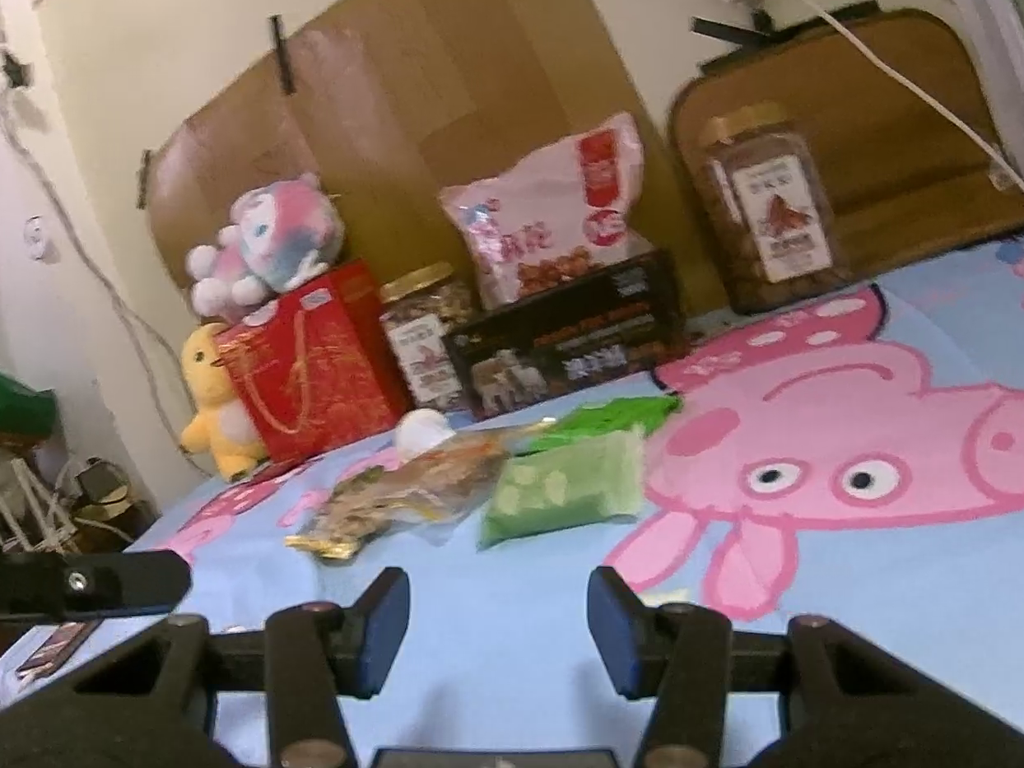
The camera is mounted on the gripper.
Input: Which way does the jar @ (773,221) slide in the picture if it's pulled away from the red crinkly snack packet @ (549,221), right or left?
Output: right
Input: To slide the jar away from the centre of the photo, which side of it should I push, left or right?
Output: left
